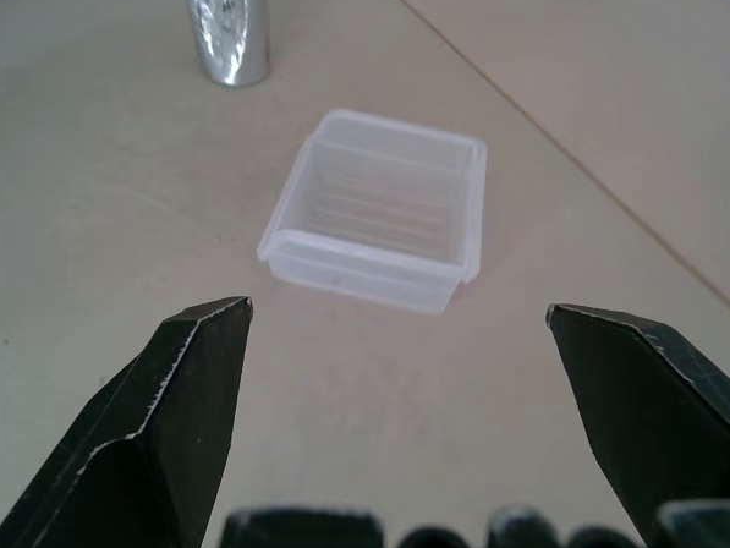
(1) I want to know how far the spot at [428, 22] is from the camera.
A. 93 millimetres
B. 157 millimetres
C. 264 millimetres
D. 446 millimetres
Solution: D.
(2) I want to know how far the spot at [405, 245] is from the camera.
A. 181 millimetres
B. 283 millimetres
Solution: B.
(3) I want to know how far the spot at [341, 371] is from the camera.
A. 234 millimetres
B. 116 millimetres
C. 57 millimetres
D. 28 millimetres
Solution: A.
